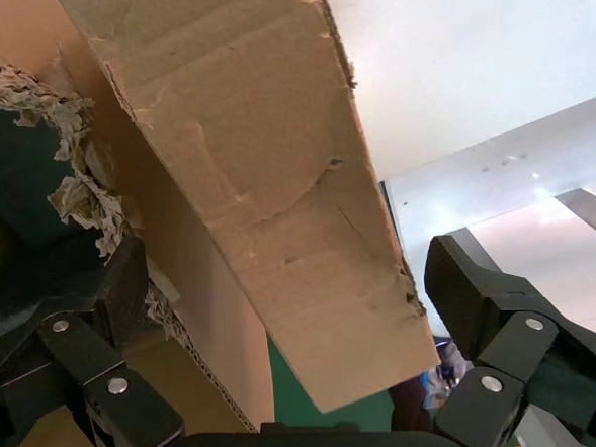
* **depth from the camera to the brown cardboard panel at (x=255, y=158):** 117 mm.
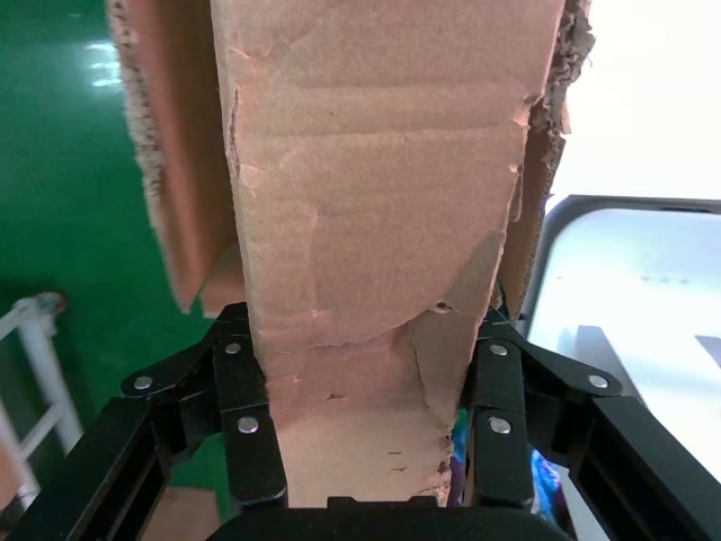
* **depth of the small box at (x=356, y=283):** 109 mm.
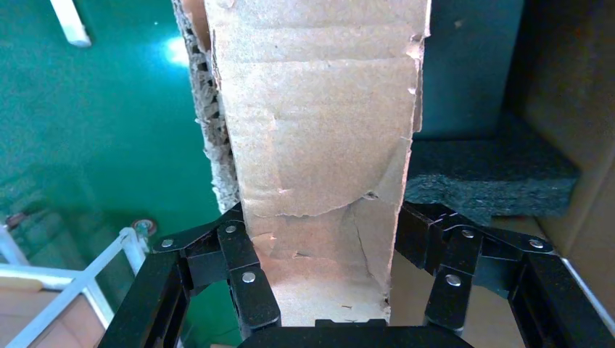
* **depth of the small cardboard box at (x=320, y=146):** 105 mm.
